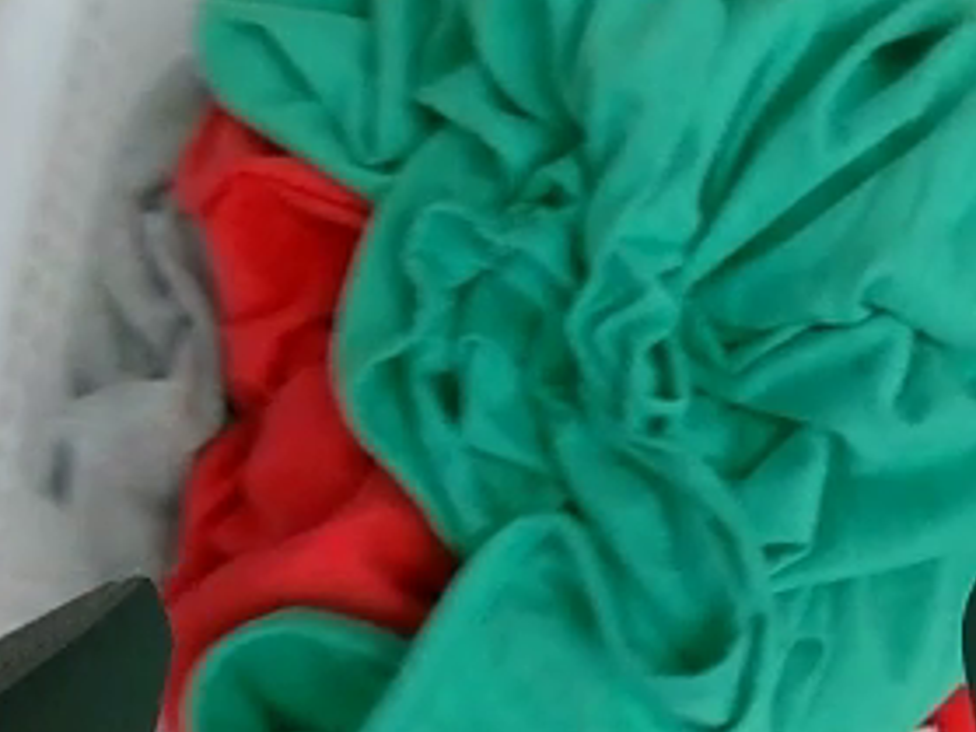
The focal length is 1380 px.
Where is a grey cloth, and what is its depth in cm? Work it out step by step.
Position in the image: (138, 415)
Endpoints: (79, 307), (216, 335)
Size in the image = √((216 − 79)² + (335 − 307)²) = 140 px
True size ≈ 3.4 cm
Depth = focal length × true size ÷ size in the image = 1380 × 3.4 ÷ 140 = 33.5 cm
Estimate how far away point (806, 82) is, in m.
0.300
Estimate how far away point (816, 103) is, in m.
0.294
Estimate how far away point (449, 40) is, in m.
0.322
